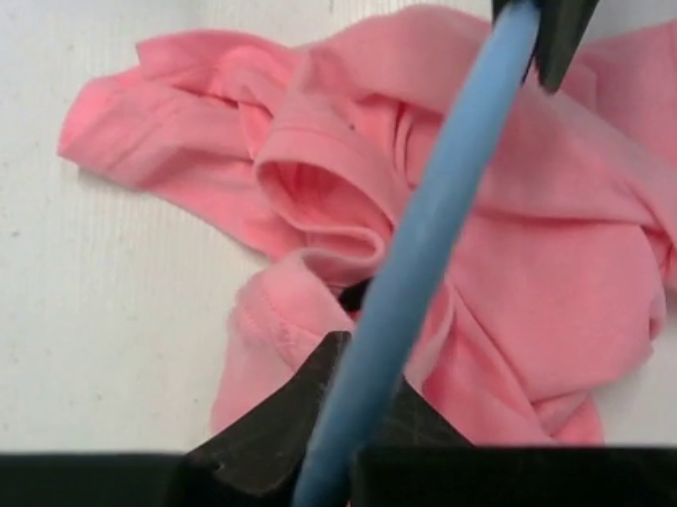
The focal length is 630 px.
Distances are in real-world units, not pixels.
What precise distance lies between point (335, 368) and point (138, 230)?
247mm

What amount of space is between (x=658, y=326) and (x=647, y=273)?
26 mm

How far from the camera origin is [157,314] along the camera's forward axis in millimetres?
329

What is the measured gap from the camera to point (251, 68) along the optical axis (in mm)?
311

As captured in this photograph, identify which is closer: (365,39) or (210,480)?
(210,480)

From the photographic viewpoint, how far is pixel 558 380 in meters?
0.247

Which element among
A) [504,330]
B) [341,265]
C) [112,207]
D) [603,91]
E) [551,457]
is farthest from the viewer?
[112,207]

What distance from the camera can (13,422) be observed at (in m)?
0.333

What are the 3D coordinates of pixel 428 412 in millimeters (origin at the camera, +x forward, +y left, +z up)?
(94, -14, -24)

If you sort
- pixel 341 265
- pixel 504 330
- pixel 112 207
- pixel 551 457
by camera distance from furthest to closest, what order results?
pixel 112 207, pixel 504 330, pixel 341 265, pixel 551 457

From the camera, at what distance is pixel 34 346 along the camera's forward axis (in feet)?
1.105

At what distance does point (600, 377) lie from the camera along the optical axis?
0.239 m

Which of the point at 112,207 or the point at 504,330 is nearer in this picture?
the point at 504,330

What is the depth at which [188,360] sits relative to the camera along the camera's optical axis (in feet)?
1.061

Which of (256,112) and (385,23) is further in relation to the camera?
(256,112)

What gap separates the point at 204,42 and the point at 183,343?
0.150 metres

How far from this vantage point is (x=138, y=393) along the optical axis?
325 mm

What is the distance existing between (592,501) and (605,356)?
0.748 ft

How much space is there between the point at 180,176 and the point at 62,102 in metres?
0.087

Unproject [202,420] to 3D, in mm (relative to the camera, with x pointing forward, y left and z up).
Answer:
(318, 68, -84)

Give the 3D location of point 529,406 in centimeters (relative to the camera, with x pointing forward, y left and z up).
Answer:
(25.2, -7.8, -6.3)

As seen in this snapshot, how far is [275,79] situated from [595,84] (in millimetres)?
156

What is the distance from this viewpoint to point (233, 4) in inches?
13.64
